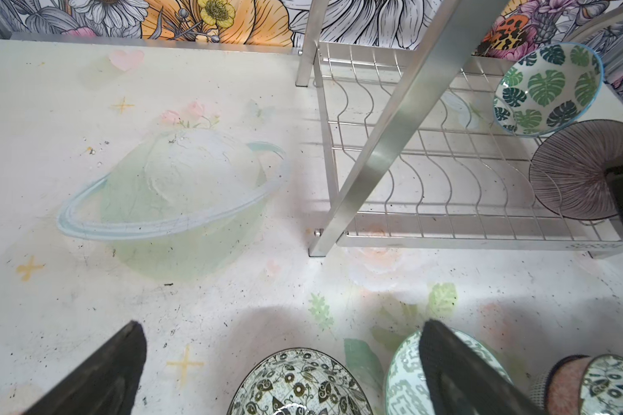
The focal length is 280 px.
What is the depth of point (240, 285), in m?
0.308
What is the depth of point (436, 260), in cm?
34.9
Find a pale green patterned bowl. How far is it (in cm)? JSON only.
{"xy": [546, 91], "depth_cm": 42.5}
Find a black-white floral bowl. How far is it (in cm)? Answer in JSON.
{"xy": [299, 397], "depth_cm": 25.6}
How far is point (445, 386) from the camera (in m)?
0.085
